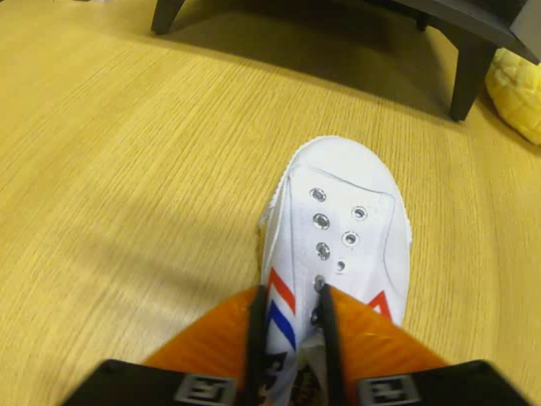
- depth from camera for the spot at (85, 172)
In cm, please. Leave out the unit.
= 18.1
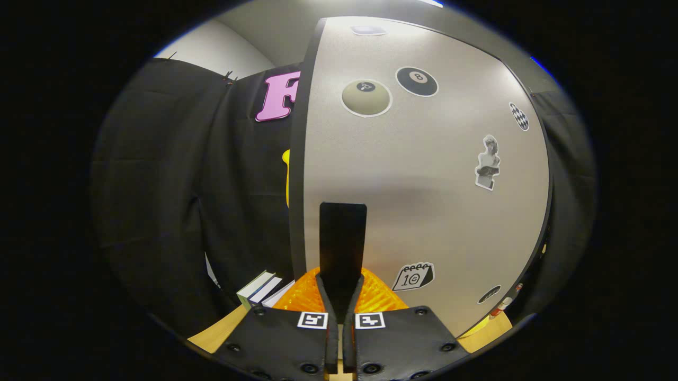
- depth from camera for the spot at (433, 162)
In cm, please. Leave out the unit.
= 12.9
